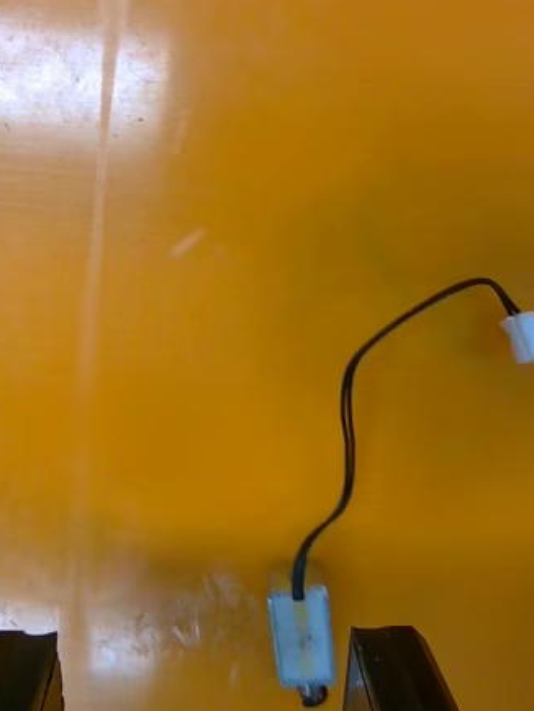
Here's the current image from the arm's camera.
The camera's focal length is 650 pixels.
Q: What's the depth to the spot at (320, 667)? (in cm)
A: 12.3 centimeters.
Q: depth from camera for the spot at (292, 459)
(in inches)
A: 4.9 inches.
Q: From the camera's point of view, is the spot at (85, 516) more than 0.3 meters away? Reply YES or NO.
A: NO.
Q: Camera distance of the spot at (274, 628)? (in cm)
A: 12.1 centimeters.
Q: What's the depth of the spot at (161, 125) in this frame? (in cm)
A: 11.1 centimeters.
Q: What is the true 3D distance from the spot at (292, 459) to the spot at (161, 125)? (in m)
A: 0.066 meters.
